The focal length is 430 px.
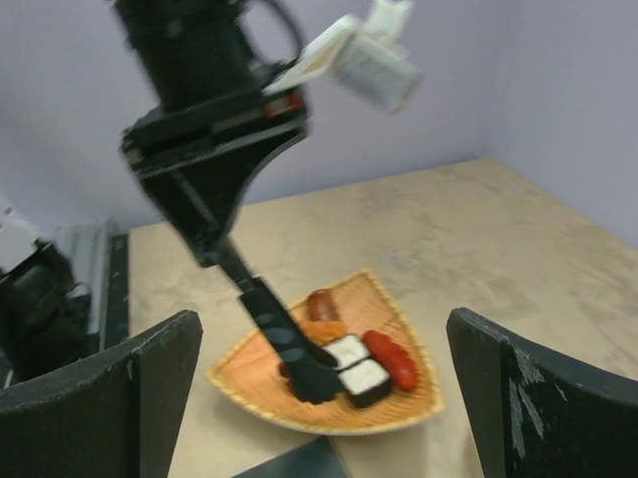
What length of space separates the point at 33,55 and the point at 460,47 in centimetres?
65.8

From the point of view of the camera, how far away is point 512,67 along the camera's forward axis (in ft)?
2.581

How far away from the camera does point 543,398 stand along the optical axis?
0.270ft

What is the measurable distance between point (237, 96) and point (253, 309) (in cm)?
15.6

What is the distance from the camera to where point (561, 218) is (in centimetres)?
69.1

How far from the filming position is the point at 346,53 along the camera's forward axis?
209mm

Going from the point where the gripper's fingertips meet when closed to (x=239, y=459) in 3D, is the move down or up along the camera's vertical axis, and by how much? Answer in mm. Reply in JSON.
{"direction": "down", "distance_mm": 173}

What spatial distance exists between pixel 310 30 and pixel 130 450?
68.0 centimetres

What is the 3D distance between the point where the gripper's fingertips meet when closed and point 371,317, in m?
0.362

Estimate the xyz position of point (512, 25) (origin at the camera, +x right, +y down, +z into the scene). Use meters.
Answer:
(0.348, -0.384, 0.767)

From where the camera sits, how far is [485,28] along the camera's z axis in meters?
0.757

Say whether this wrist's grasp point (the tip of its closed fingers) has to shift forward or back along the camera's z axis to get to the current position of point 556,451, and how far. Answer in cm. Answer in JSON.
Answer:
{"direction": "back", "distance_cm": 7.0}

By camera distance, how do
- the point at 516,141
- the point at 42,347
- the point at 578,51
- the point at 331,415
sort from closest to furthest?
the point at 331,415
the point at 42,347
the point at 578,51
the point at 516,141

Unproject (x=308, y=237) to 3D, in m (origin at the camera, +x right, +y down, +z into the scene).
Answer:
(-0.016, -0.002, 0.670)

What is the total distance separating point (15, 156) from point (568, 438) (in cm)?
75.1

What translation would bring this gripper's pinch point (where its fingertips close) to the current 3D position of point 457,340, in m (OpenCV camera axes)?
(0.042, 0.004, -0.013)

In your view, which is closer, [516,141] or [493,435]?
[493,435]

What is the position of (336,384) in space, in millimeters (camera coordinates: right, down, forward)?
(14, 117, 346)

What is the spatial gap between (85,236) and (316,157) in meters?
0.403

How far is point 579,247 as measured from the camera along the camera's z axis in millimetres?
627

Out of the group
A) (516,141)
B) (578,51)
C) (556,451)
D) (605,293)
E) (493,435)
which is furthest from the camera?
(516,141)

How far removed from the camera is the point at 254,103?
0.217 metres

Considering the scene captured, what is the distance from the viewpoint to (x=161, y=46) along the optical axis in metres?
0.208

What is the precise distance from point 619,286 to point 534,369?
0.590 meters

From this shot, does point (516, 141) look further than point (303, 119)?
Yes

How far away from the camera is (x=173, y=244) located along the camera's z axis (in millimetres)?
670

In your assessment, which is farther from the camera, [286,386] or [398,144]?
[398,144]
